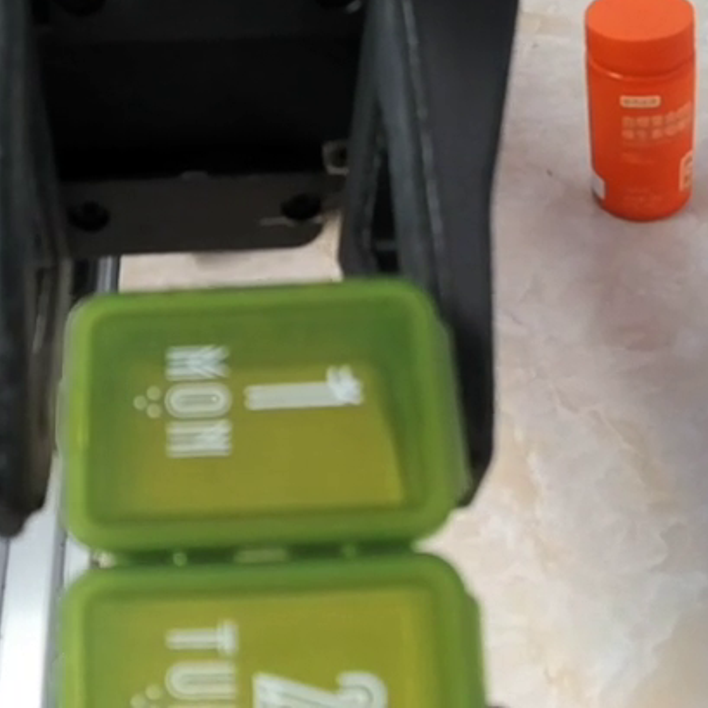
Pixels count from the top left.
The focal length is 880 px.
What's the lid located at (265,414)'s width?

The lid located at (265,414) is approximately 2.7 centimeters in width.

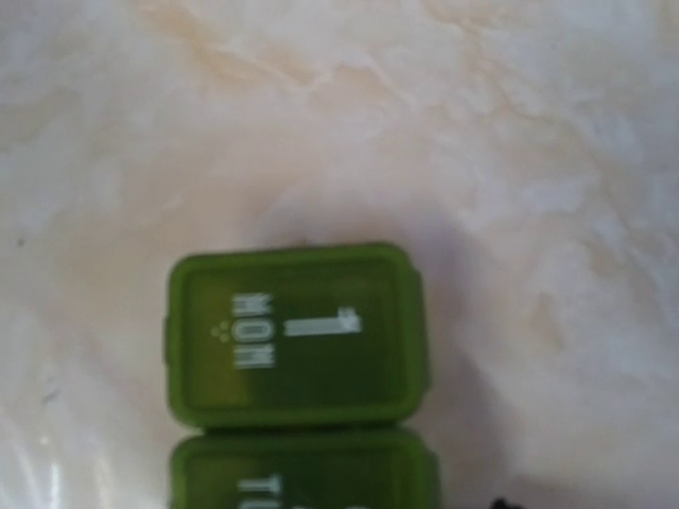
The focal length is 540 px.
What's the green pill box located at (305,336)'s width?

The green pill box located at (305,336) is approximately 2.8 centimeters in width.

